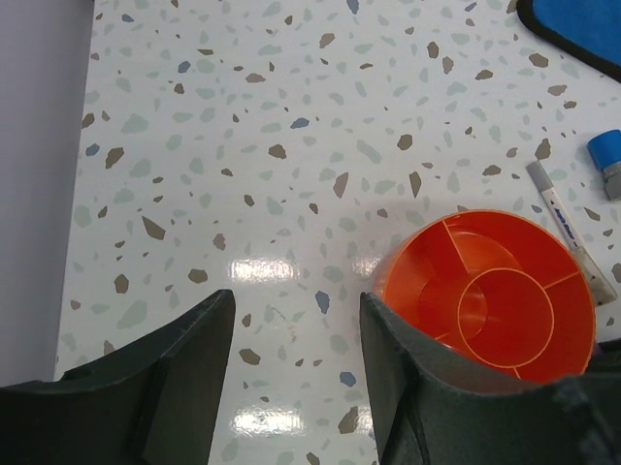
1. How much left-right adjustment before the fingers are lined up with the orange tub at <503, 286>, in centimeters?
Should be 14.1 cm to the right.
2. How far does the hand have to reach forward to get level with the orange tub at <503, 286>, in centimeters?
6.9 cm from the fingertips.
